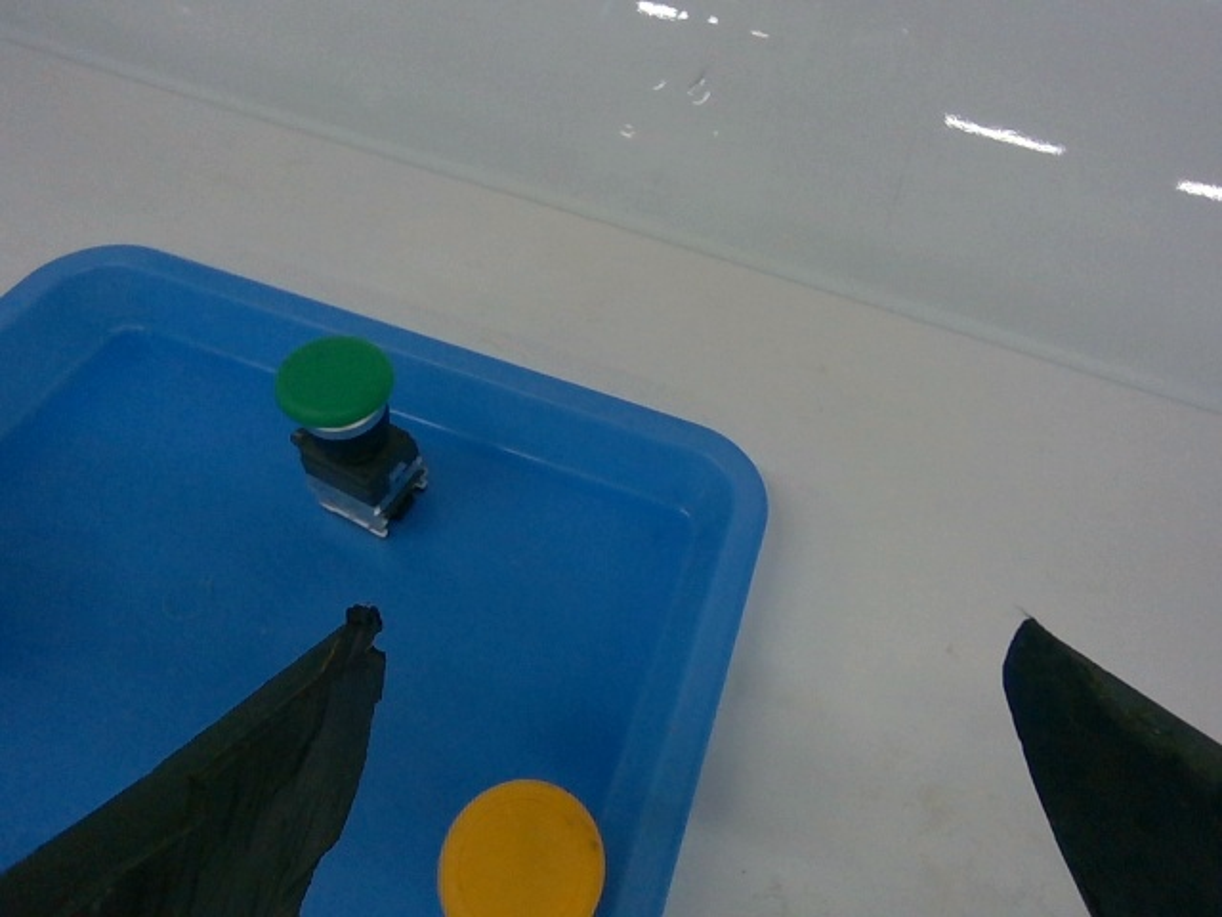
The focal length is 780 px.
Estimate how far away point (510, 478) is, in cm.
32.2
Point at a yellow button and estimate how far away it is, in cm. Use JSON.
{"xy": [524, 854], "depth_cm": 17.8}
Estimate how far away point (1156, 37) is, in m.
0.339
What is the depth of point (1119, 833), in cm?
8.2
